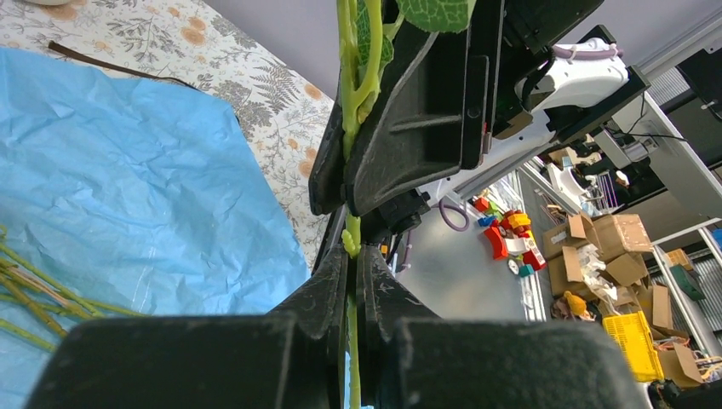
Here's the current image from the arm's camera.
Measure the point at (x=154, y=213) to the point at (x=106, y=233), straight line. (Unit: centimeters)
approximately 5.4 cm
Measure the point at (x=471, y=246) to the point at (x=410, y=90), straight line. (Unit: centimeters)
approximately 72.9 cm
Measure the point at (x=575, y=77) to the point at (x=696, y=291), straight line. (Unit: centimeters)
approximately 374.0 cm
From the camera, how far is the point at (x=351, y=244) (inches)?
approximately 5.1 in
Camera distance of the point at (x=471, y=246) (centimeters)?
approximately 82.6 cm
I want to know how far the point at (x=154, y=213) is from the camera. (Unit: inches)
approximately 16.6 in
